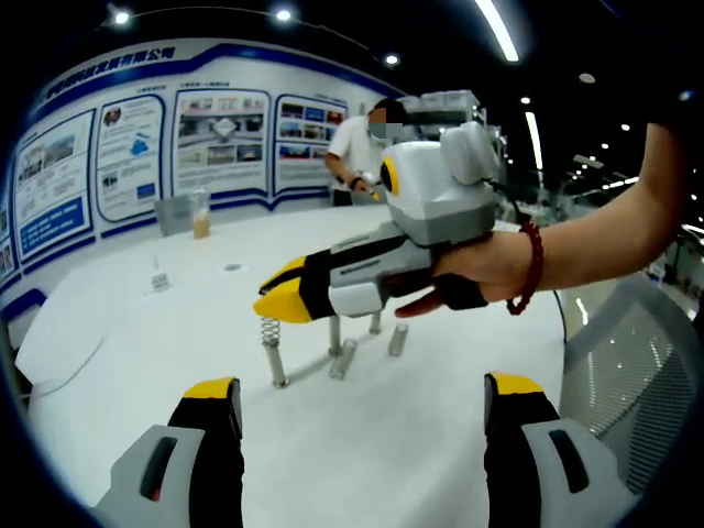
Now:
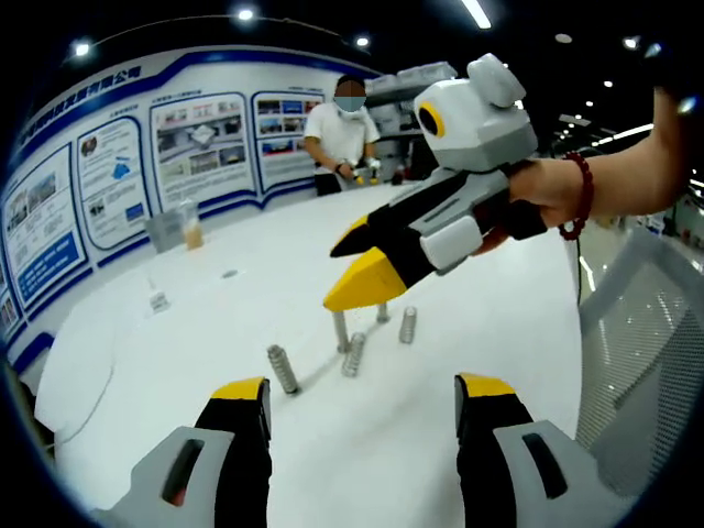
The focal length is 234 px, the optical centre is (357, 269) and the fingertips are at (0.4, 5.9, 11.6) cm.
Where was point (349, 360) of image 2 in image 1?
[338, 363]
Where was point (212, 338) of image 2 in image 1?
[208, 325]
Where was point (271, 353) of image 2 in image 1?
[267, 343]
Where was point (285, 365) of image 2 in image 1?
[276, 358]
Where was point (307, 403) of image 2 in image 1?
[294, 397]
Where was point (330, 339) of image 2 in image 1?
[323, 340]
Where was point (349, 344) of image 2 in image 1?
[340, 349]
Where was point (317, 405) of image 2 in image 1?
[304, 401]
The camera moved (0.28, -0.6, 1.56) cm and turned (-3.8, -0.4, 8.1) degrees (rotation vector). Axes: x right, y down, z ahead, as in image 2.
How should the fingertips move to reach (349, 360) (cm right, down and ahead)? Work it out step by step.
Same point in image 1: (338, 363)
Lens distortion: too large to triangulate
Estimated depth ≈ 22.3 cm
Right of the camera ≈ -0.8 cm
Down from the camera ≈ 9.2 cm
From the fingertips = (right, down, depth) − fingertips = (-0.8, 9.2, 22.3) − (0.4, 5.9, 11.6) = (-1.2, 3.3, 10.7) cm
Is that point where the fingertips would close? no
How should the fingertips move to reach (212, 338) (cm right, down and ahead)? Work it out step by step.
Same point in image 1: (208, 325)
Lens distortion: too large to triangulate
Estimated depth ≈ 26.7 cm
Right of the camera ≈ -20.0 cm
Down from the camera ≈ 9.5 cm
From the fingertips = (right, down, depth) − fingertips = (-20.0, 9.5, 26.7) − (0.4, 5.9, 11.6) = (-20.4, 3.6, 15.1) cm
Is that point where the fingertips would close? no
